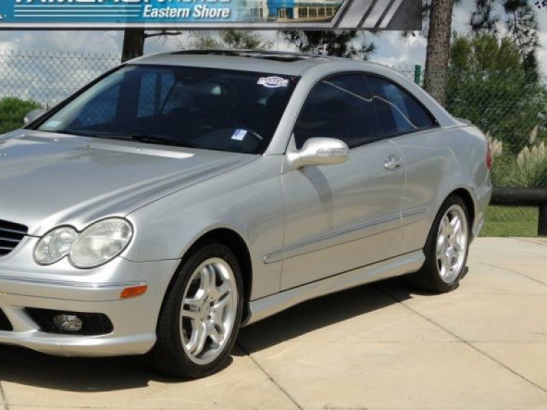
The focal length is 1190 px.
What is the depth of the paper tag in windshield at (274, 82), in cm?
717.6
